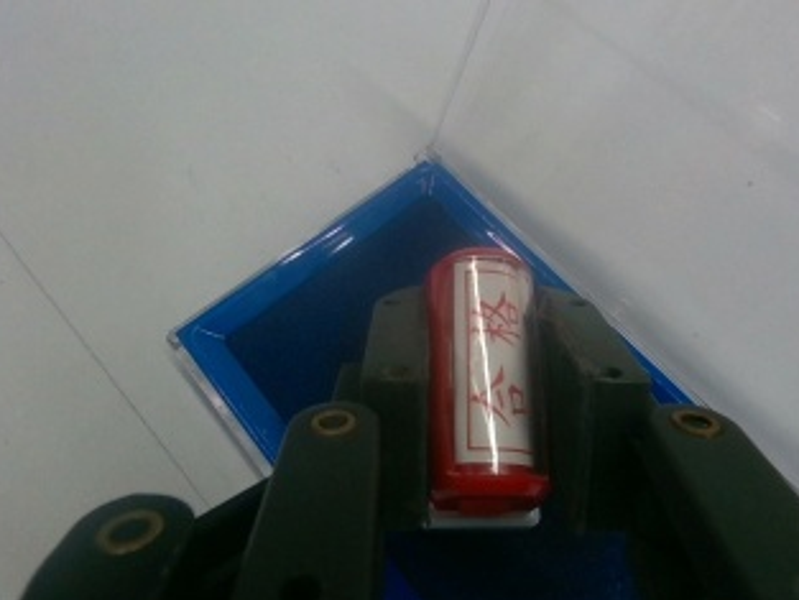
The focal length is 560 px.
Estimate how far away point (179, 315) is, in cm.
15.3
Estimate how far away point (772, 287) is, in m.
0.160
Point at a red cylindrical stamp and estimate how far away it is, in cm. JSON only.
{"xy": [488, 478], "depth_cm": 7.8}
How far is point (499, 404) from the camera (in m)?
0.083
